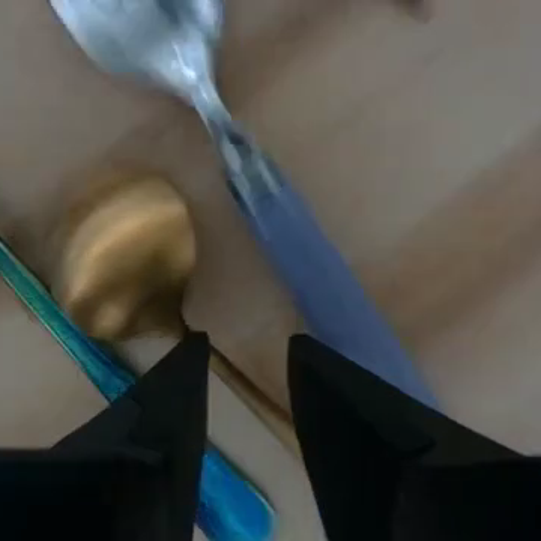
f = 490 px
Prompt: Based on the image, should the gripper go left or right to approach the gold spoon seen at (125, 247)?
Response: Left

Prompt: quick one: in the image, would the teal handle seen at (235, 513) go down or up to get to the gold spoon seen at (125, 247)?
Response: Up

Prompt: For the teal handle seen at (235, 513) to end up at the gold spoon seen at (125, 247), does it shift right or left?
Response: Left

